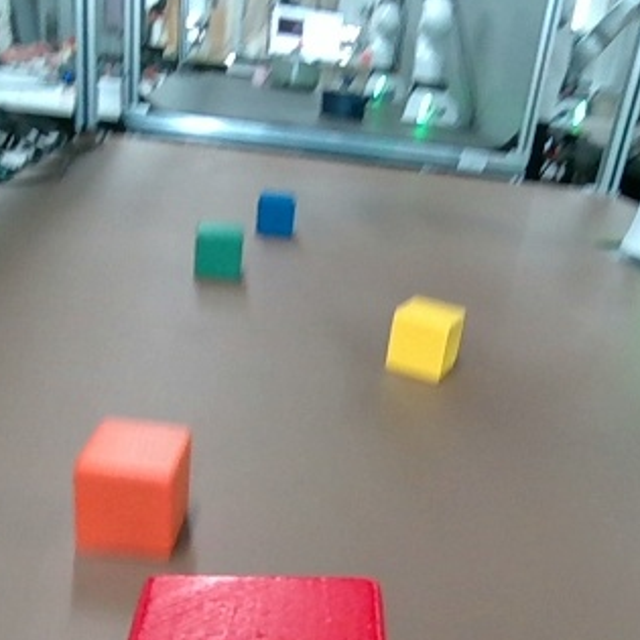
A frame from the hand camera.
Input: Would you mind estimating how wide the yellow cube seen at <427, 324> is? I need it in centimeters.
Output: The real-world width of the yellow cube seen at <427, 324> is close to 6 centimeters.
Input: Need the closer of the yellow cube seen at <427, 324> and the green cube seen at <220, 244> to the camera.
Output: Of the yellow cube seen at <427, 324> and the green cube seen at <220, 244>, the one in front from the camera's view is the yellow cube.
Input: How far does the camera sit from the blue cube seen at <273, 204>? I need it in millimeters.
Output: In this image, the depth of the blue cube seen at <273, 204> is roughly 1051 millimeters.
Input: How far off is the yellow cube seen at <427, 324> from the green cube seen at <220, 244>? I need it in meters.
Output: The green cube seen at <220, 244> and the yellow cube seen at <427, 324> sit about 0.29 meters from each other.
